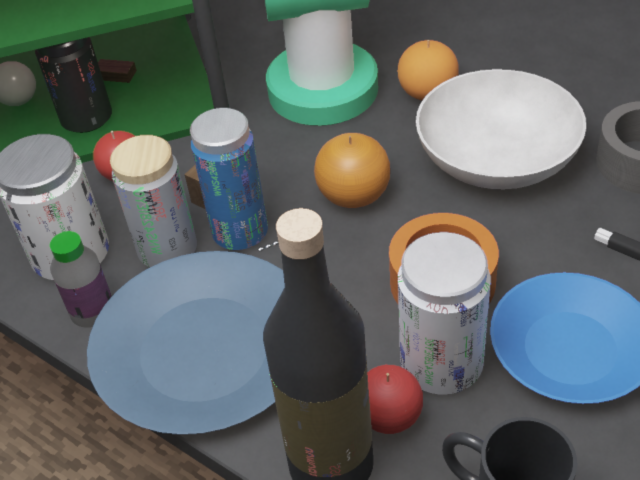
Question: Give me the depth of the jar located at [229, 178]. (in meters) Roughly is fine. Return JSON.
Answer: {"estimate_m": 0.93}

Question: Work out how far the bottle located at [78, 278] is from the camera's viewpoint. (in meters) Roughly is fine. Return JSON.
Answer: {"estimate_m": 0.90}

Question: distance from the jar located at [229, 178] to the bottle located at [78, 278] (meters)? Roughly is fine. Return JSON.
Answer: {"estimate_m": 0.18}

Question: camera to point [627, 212] distance pls
(in meters) Roughly is fine. Return JSON.
Answer: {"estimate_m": 1.01}

Question: Distance from camera: which is greater, point [409, 369] or point [120, 86]? Return JSON.
Answer: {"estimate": "point [120, 86]"}

Question: Which object, point [395, 416] or point [45, 300], has more distance to the camera? Return JSON.
Answer: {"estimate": "point [45, 300]"}

